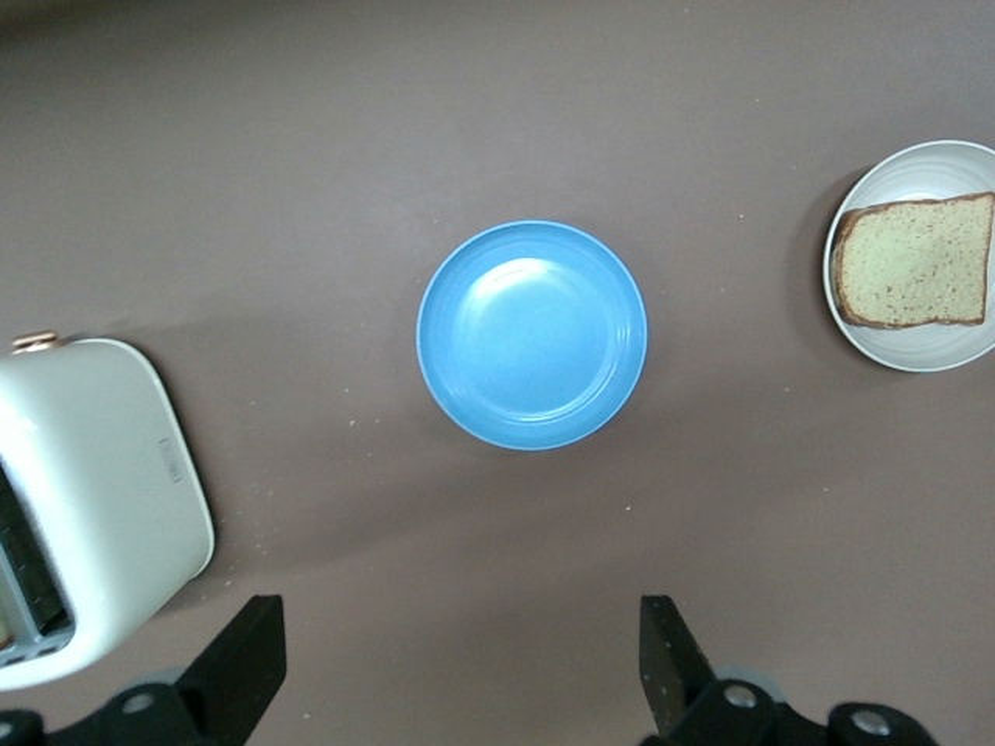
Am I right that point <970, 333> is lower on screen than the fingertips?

no

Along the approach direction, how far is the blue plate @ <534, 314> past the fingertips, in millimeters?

376 mm

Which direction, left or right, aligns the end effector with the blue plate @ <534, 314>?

right

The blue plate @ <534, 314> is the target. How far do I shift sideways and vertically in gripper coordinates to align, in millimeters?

right: 37 mm; up: 86 mm

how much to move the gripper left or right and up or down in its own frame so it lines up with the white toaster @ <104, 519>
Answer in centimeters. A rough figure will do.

left: 27 cm; down: 6 cm

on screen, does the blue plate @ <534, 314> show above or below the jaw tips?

above

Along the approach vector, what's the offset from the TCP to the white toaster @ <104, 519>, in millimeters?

246 mm

